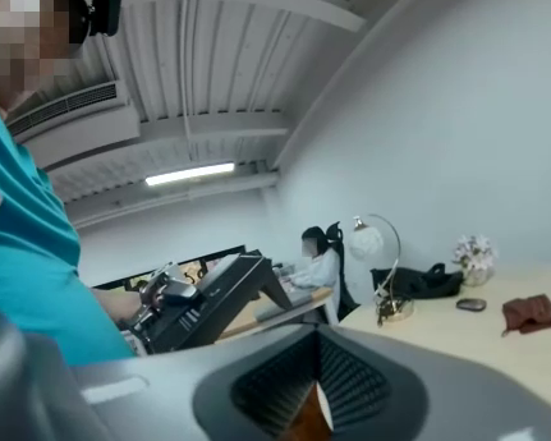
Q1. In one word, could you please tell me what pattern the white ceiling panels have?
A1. Ridged

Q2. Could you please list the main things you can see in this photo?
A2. I can see a person in a teal top, another person seated in the background, a lamp, flowers, a black bag, a small dark oval object, a brown item and some dark equipment.

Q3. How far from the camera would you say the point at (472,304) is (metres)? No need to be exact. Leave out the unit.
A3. 0.4

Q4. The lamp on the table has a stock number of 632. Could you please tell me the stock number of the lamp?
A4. The lamp's stock number is 632.

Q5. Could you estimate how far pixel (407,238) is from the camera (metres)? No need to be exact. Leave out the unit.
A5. 1.4

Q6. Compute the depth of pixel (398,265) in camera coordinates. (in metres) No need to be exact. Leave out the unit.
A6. 1.5

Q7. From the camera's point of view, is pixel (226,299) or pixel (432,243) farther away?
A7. pixel (432,243)

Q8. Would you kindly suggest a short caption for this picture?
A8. Two people in a white-walled workspace

